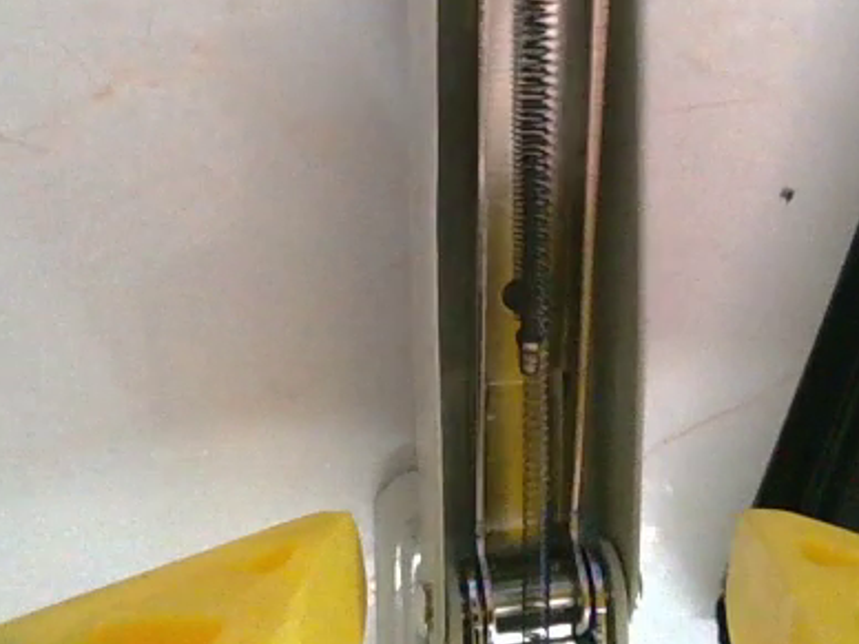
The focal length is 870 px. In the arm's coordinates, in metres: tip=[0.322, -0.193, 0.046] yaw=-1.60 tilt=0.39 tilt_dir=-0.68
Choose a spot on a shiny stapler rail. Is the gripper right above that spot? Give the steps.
Shiny stapler rail: pixel (585, 147)
Spot straight below the gripper: (534, 532)
Gap right in the image ≈ 0.006 m
Gap up in the image ≈ 0.044 m
Image right, in the arm's axes = (cos(yaw), sin(yaw)) = (cos(-1.60), sin(-1.60)) = (-0.029, -1.000)
Image up, in the arm's axes = (-sin(yaw), cos(yaw)) = (1.000, -0.029)
Move = gap right × image right + gap up × image up = 0.006 × (-0.029, -1.000) + 0.044 × (1.000, -0.029) = (0.044, -0.007) m
Target = tip + move = (0.322, -0.193) + (0.044, -0.007) = (0.366, -0.200) m
Length of the move = √(0.044² + (-0.007)²) = 0.045 m
Lined up (within 0.02 m)? 0.045 ≥ 0.02, so no
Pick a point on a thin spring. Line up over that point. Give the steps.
Thin spring: pixel (539, 12)
Spot straight below the gripper: (534, 532)
Gap right in the image ≈ 0.000 m
Gap up in the image ≈ 0.057 m
Image right, in the arm's axes = (cos(yaw), sin(yaw)) = (cos(-1.60), sin(-1.60)) = (-0.029, -1.000)
Image up, in the arm's axes = (-sin(yaw), cos(yaw)) = (1.000, -0.029)
Move = gap right × image right + gap up × image up = 0.000 × (-0.029, -1.000) + 0.057 × (1.000, -0.029) = (0.057, -0.002) m
Target = tip + move = (0.322, -0.193) + (0.057, -0.002) = (0.379, -0.195) m
Length of the move = √(0.057² + (-0.002)²) = 0.057 m
Lined up already (within 0.02 m)? 0.057 ≥ 0.02, so no
